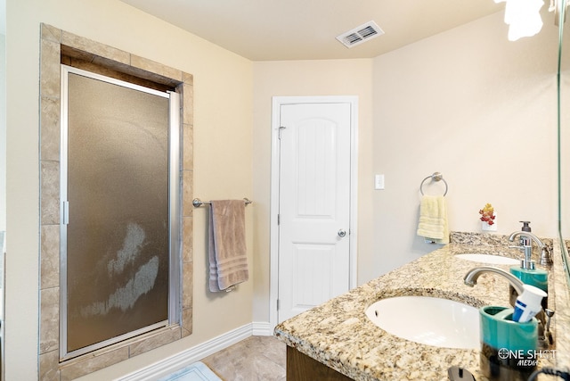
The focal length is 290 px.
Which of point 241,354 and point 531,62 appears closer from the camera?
point 531,62

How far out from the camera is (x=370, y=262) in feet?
7.73

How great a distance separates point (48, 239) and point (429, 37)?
267 centimetres

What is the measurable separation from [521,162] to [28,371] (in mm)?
2844

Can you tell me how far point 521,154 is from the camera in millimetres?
1688

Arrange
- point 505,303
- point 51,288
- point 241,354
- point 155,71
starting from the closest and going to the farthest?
point 505,303 < point 51,288 < point 155,71 < point 241,354

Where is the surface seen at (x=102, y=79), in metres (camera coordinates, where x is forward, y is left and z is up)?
(1.69, 1.06, 0.64)

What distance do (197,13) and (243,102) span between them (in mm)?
759

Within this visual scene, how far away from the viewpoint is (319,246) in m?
2.45

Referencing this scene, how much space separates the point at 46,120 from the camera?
1.45m

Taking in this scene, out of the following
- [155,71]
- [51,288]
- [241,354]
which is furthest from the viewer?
[241,354]

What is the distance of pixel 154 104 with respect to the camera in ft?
6.29

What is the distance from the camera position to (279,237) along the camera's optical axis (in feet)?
8.21

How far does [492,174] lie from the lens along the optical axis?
5.87 feet

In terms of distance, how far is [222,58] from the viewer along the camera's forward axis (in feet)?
7.48

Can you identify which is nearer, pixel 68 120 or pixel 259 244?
pixel 68 120

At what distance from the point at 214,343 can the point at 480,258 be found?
190 centimetres

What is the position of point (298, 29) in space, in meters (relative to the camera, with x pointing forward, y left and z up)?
(2.00, -0.10, 1.11)

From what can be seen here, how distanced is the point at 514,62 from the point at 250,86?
185 centimetres

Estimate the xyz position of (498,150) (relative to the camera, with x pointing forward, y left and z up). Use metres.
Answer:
(1.77, -1.30, 0.24)

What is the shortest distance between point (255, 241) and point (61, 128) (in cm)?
157

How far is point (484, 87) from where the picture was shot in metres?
1.82
